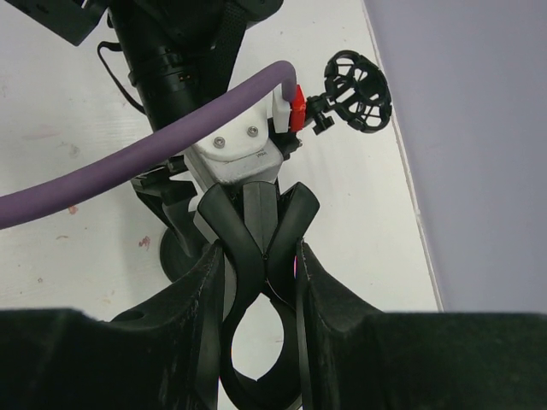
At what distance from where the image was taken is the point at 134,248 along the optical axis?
16.51 inches

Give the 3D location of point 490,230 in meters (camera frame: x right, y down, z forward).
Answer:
(0.338, 0.037, 0.524)

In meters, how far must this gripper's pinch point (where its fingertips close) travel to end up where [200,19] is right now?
0.133

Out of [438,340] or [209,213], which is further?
[209,213]

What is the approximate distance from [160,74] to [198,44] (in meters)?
0.035

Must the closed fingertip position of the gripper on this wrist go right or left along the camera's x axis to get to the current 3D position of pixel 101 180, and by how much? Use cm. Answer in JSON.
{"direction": "left", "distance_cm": 4.6}

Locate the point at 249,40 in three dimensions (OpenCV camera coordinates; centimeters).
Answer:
(-4.3, -27.0, 54.2)

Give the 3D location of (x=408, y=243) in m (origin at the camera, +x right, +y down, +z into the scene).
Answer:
(0.241, 0.066, 0.605)

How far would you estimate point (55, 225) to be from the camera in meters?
0.389

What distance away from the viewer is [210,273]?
0.349 ft

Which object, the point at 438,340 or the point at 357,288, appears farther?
the point at 357,288

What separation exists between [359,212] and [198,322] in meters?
0.520

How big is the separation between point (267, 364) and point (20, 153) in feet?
1.339

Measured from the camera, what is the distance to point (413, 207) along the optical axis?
626 millimetres

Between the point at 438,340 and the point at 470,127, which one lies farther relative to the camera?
the point at 470,127

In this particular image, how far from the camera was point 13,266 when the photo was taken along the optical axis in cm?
36.6

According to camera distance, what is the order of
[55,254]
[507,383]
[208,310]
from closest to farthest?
1. [507,383]
2. [208,310]
3. [55,254]

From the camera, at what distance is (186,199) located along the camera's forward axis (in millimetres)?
240

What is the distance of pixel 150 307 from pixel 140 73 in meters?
0.191

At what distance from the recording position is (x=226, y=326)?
0.384 feet

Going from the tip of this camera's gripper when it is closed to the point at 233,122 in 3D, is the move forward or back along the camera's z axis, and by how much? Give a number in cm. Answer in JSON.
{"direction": "forward", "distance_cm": 2.5}

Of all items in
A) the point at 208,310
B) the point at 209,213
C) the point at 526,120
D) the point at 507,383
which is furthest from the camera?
the point at 526,120

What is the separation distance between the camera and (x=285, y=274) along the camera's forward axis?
0.142 m

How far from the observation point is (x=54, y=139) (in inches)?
15.90

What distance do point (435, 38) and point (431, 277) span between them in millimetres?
415

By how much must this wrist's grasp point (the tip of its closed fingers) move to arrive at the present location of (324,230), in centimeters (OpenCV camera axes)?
(8.3, 1.8, 38.7)

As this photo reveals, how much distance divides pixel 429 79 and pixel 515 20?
5.69 inches
